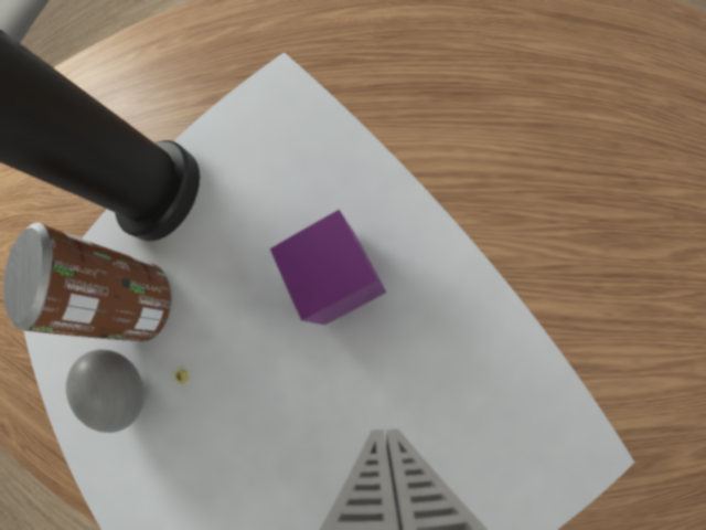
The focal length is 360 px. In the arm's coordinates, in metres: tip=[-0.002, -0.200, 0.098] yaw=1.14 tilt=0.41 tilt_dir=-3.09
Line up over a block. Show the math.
Block: pixel (327, 271)
Spot straight below the gripper: (403, 403)
Error right in the image ≈ -0.035 m
Error up in the image ≈ 0.077 m
Image right, in the arm's axes = (cos(yaw), sin(yaw)) = (cos(1.14), sin(1.14)) = (0.418, 0.909)
Image up, in the arm's axes = (-sin(yaw), cos(yaw)) = (-0.909, 0.418)
Move = error right × image right + error up × image up = -0.035 × (0.418, 0.909) + 0.077 × (-0.909, 0.418) = (-0.085, 0.000) m
New position = tip + move = (-0.002, -0.200) + (-0.085, 0.000) = (-0.087, -0.200) m
Length of the move = √((-0.085)² + 0.000²) = 0.085 m
Lined up already (within 0.02 m)? 0.085 ≥ 0.02, so no
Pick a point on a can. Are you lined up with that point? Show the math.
Can: pixel (83, 288)
Spot straight below the gripper: (403, 403)
Error right in the image ≈ -0.176 m
Error up in the image ≈ 0.063 m
Image right, in the arm's axes = (cos(yaw), sin(yaw)) = (cos(1.14), sin(1.14)) = (0.418, 0.909)
Image up, in the arm's axes = (-sin(yaw), cos(yaw)) = (-0.909, 0.418)
Move = error right × image right + error up × image up = -0.176 × (0.418, 0.909) + 0.063 × (-0.909, 0.418) = (-0.131, -0.134) m
New position = tip + move = (-0.002, -0.200) + (-0.131, -0.134) = (-0.133, -0.334) m
Length of the move = √((-0.131)² + (-0.134)²) = 0.187 m
Lined up (within 0.02 m)? 0.187 ≥ 0.02, so no
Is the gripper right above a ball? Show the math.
Ball: pixel (105, 391)
Spot straight below the gripper: (403, 403)
Error right in the image ≈ -0.196 m
Error up in the image ≈ -0.003 m
Image right, in the arm's axes = (cos(yaw), sin(yaw)) = (cos(1.14), sin(1.14)) = (0.418, 0.909)
Image up, in the arm's axes = (-sin(yaw), cos(yaw)) = (-0.909, 0.418)
Move = error right × image right + error up × image up = -0.196 × (0.418, 0.909) + (-0.003) × (-0.909, 0.418) = (-0.079, -0.179) m
New position = tip + move = (-0.002, -0.200) + (-0.079, -0.179) = (-0.081, -0.379) m
Length of the move = √((-0.079)² + (-0.179)²) = 0.196 m
Lined up (within 0.02 m)? 0.196 ≥ 0.02, so no
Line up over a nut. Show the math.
Nut: pixel (179, 375)
Spot straight below the gripper: (403, 403)
Error right in the image ≈ -0.167 m
Error up in the image ≈ 0.010 m
Image right, in the arm's axes = (cos(yaw), sin(yaw)) = (cos(1.14), sin(1.14)) = (0.418, 0.909)
Image up, in the arm's axes = (-sin(yaw), cos(yaw)) = (-0.909, 0.418)
Move = error right × image right + error up × image up = -0.167 × (0.418, 0.909) + 0.010 × (-0.909, 0.418) = (-0.079, -0.148) m
New position = tip + move = (-0.002, -0.200) + (-0.079, -0.148) = (-0.081, -0.348) m
Length of the move = √((-0.079)² + (-0.148)²) = 0.168 m
Lined up already (within 0.02 m)? 0.168 ≥ 0.02, so no
